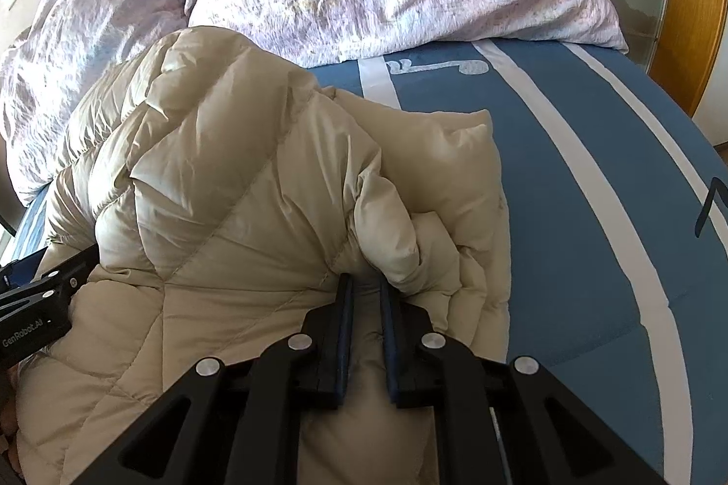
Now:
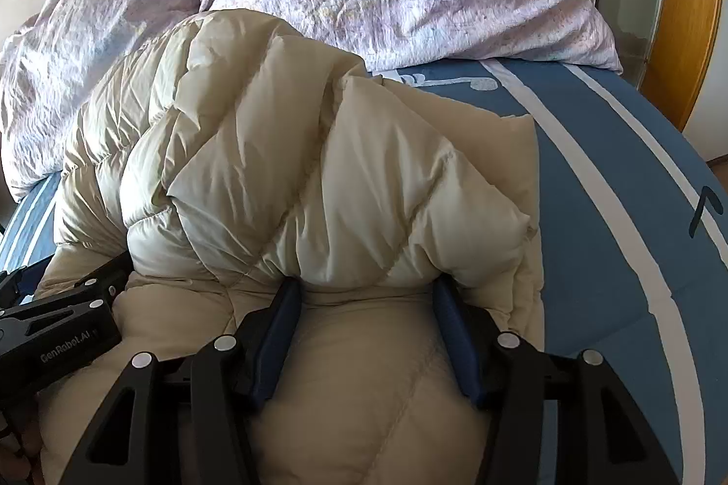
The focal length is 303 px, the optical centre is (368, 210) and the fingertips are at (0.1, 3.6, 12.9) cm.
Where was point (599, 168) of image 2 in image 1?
[597, 160]
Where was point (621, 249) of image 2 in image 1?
[613, 250]
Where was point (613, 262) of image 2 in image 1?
[603, 265]
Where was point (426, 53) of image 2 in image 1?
[412, 37]
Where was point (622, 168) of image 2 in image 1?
[622, 159]
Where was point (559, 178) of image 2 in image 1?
[549, 170]
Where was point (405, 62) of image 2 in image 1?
[391, 47]
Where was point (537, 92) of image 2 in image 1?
[532, 74]
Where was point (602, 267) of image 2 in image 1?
[588, 272]
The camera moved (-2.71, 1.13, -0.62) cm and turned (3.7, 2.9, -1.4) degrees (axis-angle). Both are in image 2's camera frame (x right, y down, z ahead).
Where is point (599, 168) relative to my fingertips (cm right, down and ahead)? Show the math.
Same point in image 1: (597, 160)
Lens distortion: too large to triangulate
Depth by eye ≈ 18.5 cm
Right of the camera ≈ 18.1 cm
Down from the camera ≈ -3.3 cm
Offset = (right, down, depth) - fingertips = (18.1, -3.3, 18.5) - (0.1, 3.6, 12.9) = (18.0, -6.9, 5.6) cm
If I closed now, would that point be between the fingertips? no
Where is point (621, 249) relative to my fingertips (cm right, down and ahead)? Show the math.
Same point in image 1: (613, 250)
Lens distortion: too large to triangulate
Depth by eye ≈ 14.1 cm
Right of the camera ≈ 16.1 cm
Down from the camera ≈ 2.5 cm
Offset = (right, down, depth) - fingertips = (16.1, 2.5, 14.1) - (0.1, 3.6, 12.9) = (16.0, -1.1, 1.2) cm
If I closed now, would that point be between the fingertips? no
